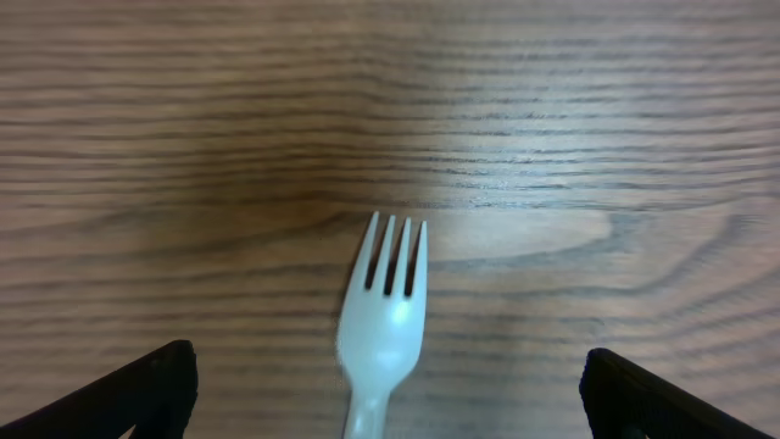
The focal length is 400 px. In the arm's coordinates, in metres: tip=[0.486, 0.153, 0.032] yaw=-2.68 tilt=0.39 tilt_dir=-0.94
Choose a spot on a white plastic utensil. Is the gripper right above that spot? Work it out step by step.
White plastic utensil: at (383, 318)
Spot straight below the gripper: (394, 324)
Gap right in the image ≈ -0.004 m
Gap up in the image ≈ 0.002 m
Image right, in the arm's axes = (cos(yaw), sin(yaw)) = (cos(-2.68), sin(-2.68)) = (-0.895, -0.445)
Image up, in the arm's axes = (-sin(yaw), cos(yaw)) = (0.445, -0.895)
Move = gap right × image right + gap up × image up = -0.004 × (-0.895, -0.445) + 0.002 × (0.445, -0.895) = (0.004, 0.000) m
New position = tip + move = (0.486, 0.153) + (0.004, 0.000) = (0.490, 0.153) m
Distance to move = √(0.004² + 0.000²) = 0.004 m
Lined up (within 0.02 m)? 0.004 < 0.02, so yes
